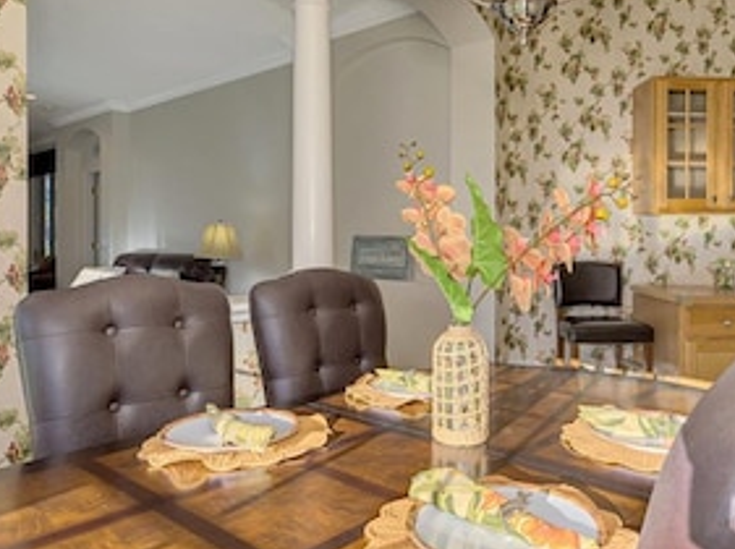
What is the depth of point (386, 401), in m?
1.574
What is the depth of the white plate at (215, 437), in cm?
130.0
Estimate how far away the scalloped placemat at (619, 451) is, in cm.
124.8
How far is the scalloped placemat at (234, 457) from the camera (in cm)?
119.6
